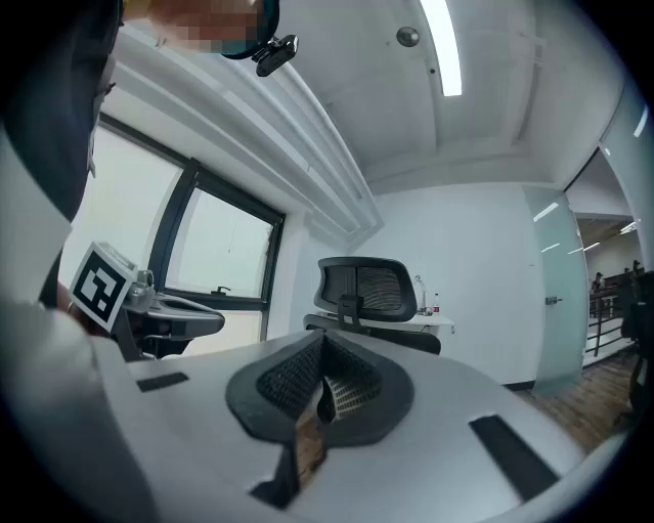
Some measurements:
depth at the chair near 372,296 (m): 0.4
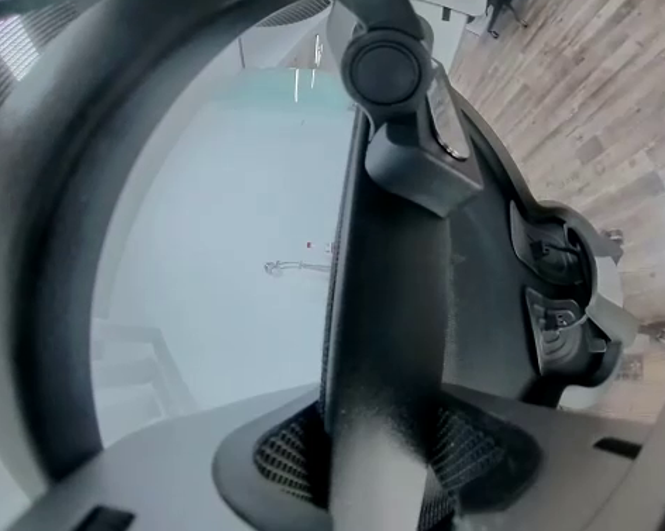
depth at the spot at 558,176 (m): 0.7
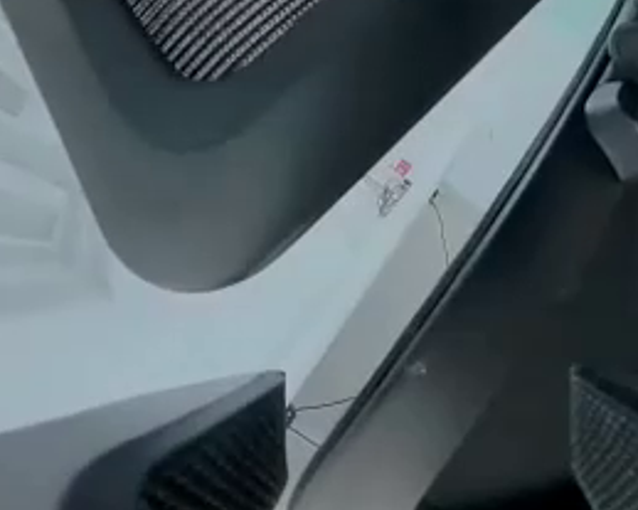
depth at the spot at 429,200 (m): 1.4
